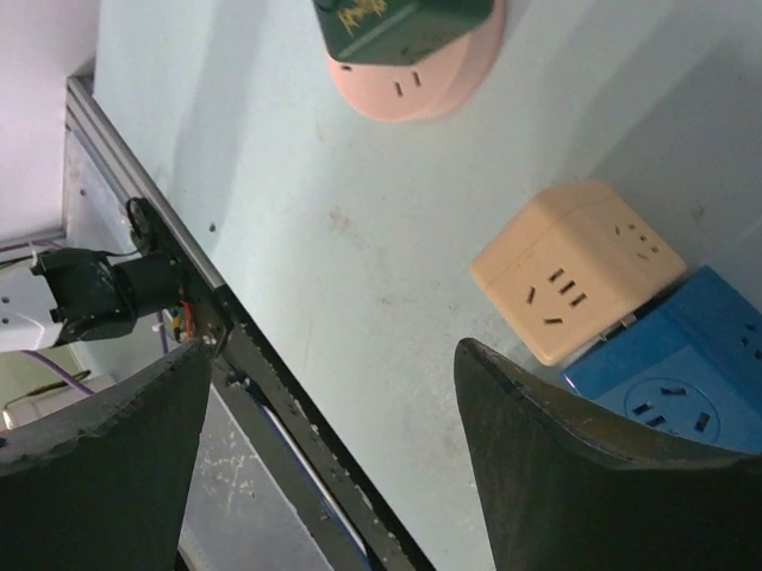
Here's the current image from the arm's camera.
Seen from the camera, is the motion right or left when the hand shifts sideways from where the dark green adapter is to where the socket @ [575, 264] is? right
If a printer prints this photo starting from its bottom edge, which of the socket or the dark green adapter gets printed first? the socket
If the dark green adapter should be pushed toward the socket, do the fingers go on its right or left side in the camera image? left
